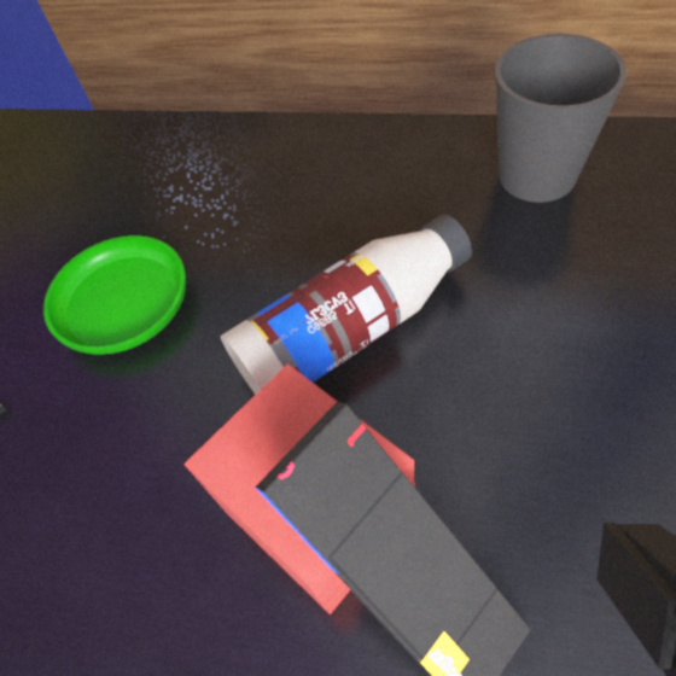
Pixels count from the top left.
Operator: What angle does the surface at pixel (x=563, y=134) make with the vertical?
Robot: 8 degrees
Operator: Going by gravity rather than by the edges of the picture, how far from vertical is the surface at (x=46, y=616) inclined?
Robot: 90 degrees
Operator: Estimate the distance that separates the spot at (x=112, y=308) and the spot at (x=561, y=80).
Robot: 12.0 in
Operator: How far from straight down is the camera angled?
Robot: 34 degrees
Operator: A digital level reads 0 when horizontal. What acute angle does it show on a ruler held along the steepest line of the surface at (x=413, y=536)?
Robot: 46 degrees
